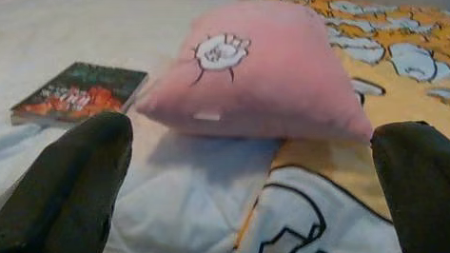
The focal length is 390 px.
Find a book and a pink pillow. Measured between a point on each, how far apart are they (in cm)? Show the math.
Book: at (86, 89), depth: about 61.3 cm
Pink pillow: at (257, 70), depth: about 42.0 cm
Offset in the image plane: about 25.2 cm
Depth offset = 61.3 - 42.0 = 19.3 cm
Total distance = sqrt(offset in the image plane^2 + depth offset^2) = sqrt(25.2^2 + 19.3^2) = 31.7 cm
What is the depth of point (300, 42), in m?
0.47
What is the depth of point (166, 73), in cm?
45.1
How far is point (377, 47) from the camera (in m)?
0.90
